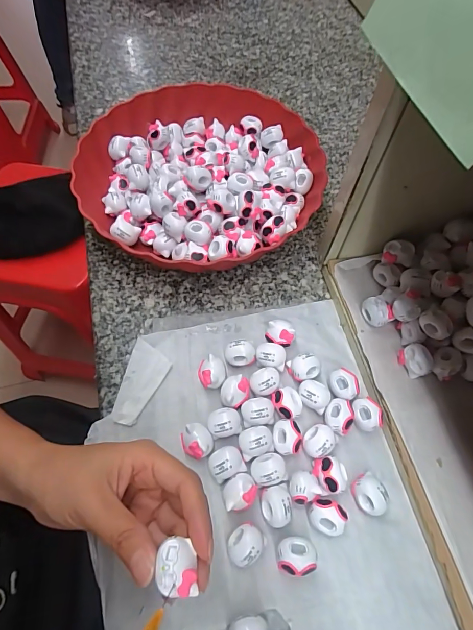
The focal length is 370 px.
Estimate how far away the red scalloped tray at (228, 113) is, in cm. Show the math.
Opposite edges: (72, 177), (327, 177)
Physical size ≈ 26.5 cm
Size in pixels = 327 - 72 = 255 px
Depth = focal length · physical size / size in pixels = 370 · 26.5 / 255 = 38.5 cm
